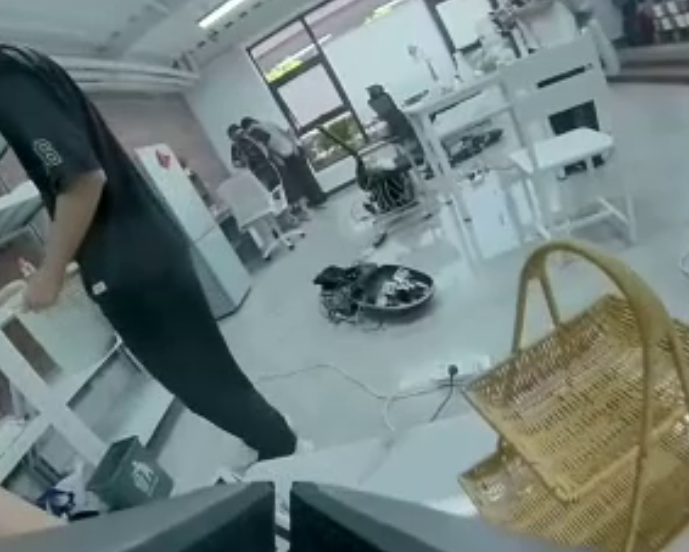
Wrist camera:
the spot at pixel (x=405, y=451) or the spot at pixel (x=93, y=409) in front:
the spot at pixel (x=405, y=451)
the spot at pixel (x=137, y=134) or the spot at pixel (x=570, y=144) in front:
the spot at pixel (x=570, y=144)
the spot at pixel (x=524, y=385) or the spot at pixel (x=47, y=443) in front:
the spot at pixel (x=524, y=385)
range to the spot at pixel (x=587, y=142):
1.39 m
